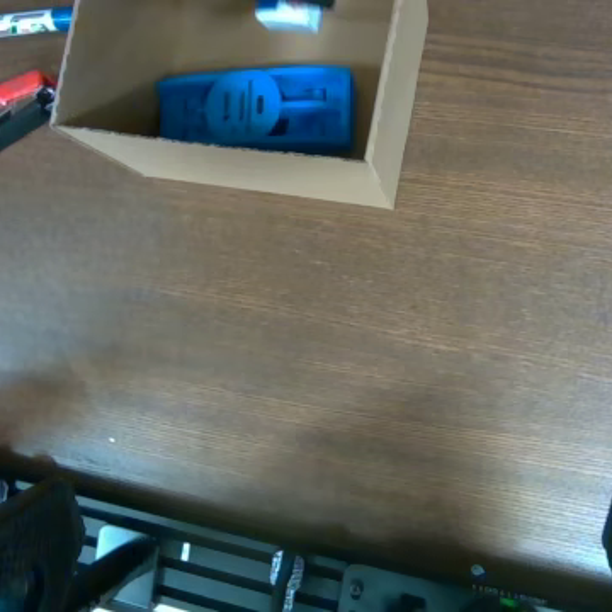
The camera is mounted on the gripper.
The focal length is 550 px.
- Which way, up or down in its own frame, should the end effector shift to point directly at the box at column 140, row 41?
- Move up.
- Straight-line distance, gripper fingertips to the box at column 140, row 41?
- The gap is 14.9 inches.
